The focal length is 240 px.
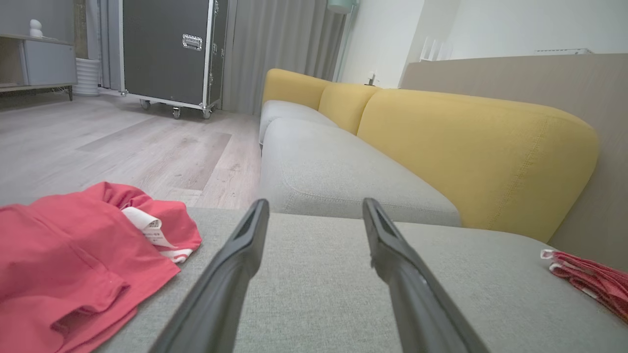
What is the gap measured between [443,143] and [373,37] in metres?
1.89

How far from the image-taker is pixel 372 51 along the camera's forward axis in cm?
225.2

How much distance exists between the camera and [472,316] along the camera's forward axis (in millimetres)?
247

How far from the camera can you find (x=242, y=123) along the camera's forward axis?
2636mm

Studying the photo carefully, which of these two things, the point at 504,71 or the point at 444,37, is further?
the point at 444,37

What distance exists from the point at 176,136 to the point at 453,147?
179.4 cm

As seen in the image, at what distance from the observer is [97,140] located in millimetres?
1396

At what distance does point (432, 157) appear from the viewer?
920mm

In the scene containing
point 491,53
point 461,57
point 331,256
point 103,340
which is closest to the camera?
point 103,340

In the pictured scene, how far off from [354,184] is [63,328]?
58.3 centimetres

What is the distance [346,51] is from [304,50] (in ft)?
1.91

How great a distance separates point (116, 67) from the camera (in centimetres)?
271.4

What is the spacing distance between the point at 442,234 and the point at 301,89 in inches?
96.24

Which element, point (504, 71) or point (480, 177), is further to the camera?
point (504, 71)

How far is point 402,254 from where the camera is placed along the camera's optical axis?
0.07 metres

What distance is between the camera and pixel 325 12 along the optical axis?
3063 mm

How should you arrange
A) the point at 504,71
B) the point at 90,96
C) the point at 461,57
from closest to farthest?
the point at 504,71, the point at 461,57, the point at 90,96

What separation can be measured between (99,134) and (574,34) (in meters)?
2.59

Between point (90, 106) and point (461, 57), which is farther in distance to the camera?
point (90, 106)

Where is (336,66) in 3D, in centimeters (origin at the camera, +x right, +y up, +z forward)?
(30.1, 168.3, 331.7)

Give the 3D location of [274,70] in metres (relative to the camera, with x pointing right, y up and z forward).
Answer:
(-0.424, 1.256, 2.557)

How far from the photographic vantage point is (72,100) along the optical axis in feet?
6.63

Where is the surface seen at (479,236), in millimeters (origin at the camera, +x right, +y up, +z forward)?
(332, -97, 476)
